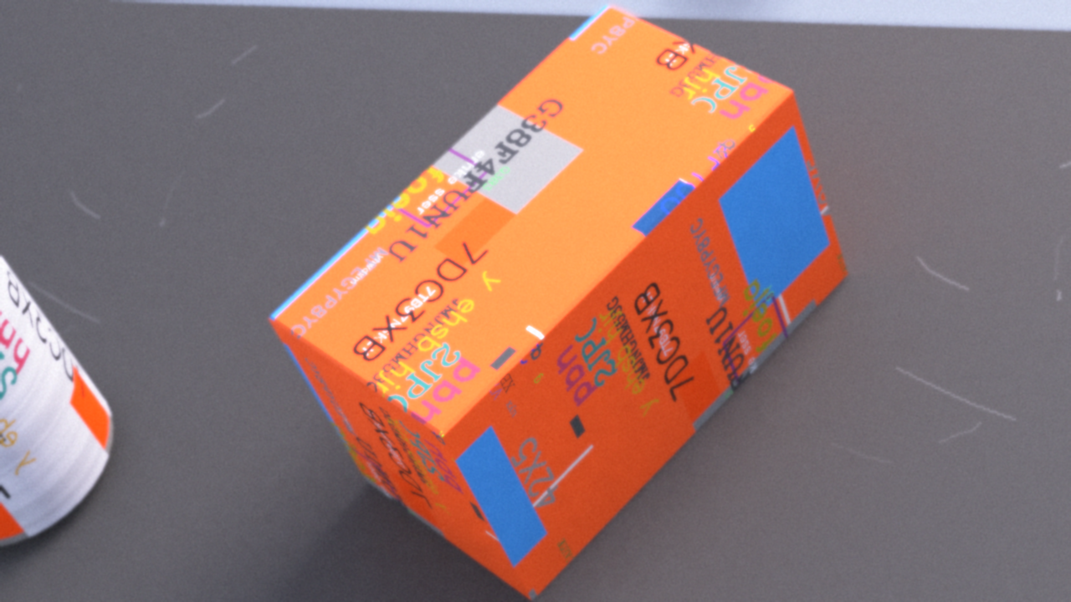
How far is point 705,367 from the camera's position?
0.581 m

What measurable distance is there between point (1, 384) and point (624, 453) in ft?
0.542

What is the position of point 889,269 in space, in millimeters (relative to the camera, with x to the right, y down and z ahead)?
(95, -8, 606)

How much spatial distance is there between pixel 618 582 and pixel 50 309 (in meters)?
0.222

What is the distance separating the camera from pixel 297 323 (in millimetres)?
556

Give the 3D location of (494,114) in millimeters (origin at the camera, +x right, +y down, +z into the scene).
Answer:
(-10, -48, 583)

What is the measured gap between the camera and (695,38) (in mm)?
687

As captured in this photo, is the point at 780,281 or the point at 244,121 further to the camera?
the point at 244,121

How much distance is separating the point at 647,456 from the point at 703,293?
0.150 ft

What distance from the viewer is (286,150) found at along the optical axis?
70.9 centimetres

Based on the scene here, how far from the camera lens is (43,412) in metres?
0.611

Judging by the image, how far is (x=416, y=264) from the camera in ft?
1.826

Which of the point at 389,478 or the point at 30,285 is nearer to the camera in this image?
the point at 389,478

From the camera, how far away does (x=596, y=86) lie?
22.76 inches

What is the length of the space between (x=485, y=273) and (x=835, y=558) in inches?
4.33

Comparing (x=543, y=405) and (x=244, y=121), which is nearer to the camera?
(x=543, y=405)

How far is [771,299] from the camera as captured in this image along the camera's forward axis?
0.588m
